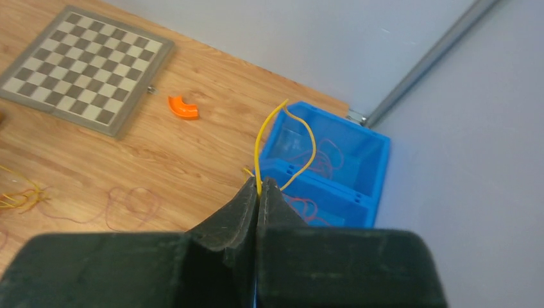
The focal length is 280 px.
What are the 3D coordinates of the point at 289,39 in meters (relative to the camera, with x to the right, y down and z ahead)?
(0.045, -0.254, 0.619)

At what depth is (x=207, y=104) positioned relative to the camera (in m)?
0.67

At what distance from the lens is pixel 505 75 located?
329 millimetres

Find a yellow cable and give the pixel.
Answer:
(256, 144)

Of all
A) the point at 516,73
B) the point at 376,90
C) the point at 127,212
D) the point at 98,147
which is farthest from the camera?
the point at 376,90

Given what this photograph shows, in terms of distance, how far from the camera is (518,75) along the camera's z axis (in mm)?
309

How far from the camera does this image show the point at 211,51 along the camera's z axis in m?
0.73

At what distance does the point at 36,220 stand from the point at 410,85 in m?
0.79

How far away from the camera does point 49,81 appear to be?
0.60 metres

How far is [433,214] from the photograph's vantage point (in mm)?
354

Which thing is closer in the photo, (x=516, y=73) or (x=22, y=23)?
(x=516, y=73)

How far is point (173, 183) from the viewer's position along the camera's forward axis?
0.58 metres

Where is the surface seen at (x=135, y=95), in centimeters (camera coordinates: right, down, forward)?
(-30.3, -12.9, 62.2)

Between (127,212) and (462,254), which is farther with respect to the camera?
(127,212)

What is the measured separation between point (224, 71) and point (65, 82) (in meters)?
0.36

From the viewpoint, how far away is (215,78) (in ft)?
2.29

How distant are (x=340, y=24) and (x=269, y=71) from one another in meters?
0.24

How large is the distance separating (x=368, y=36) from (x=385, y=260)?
592 millimetres
